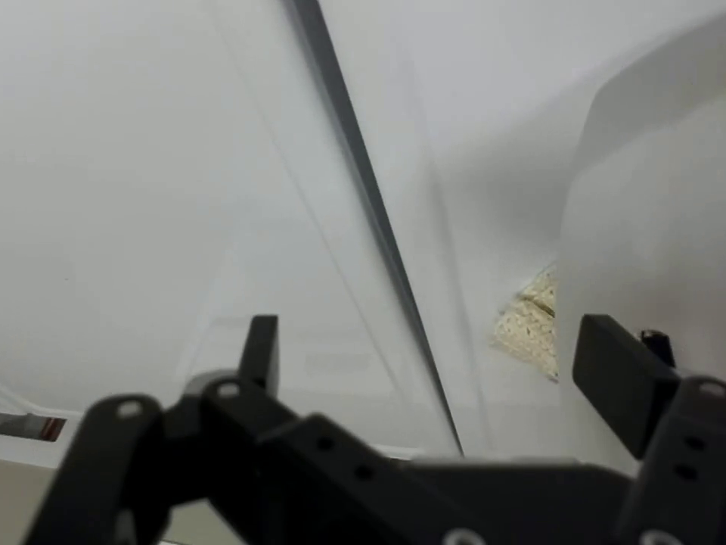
- point <97, 356> z-depth: 616 mm.
- further back: point <64, 284> or point <474, 179>: Point <64, 284>.
- camera depth of point <83, 76>: 283 mm.
- farther item, point <545, 97> vs point <81, 191>: Point <81, 191>.
